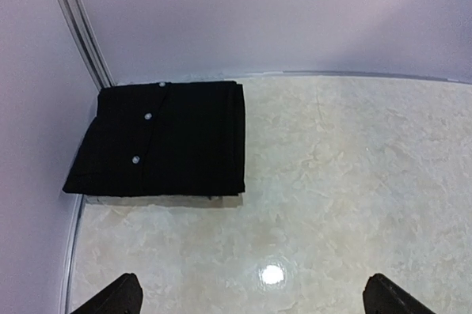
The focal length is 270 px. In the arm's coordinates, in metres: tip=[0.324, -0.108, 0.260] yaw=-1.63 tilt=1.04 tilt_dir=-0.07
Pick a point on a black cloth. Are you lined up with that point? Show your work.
Black cloth: at (182, 130)
Spot straight below the gripper: (247, 310)
Gap right in the image ≈ -0.104 m
Gap up in the image ≈ 0.248 m
Image right, in the arm's axes = (cos(yaw), sin(yaw)) = (cos(-1.63), sin(-1.63)) = (-0.059, -0.998)
Image up, in the arm's axes = (-sin(yaw), cos(yaw)) = (0.998, -0.059)
Move = gap right * image right + gap up * image up = -0.104 * (-0.059, -0.998) + 0.248 * (0.998, -0.059) = (0.254, 0.089) m
New position = tip + move = (0.324, -0.108) + (0.254, 0.089) = (0.578, -0.019) m
Distance to move = sqrt(0.254^2 + 0.089^2) = 0.269 m
Lined up (within 0.02 m)? 0.269 >= 0.02, so no
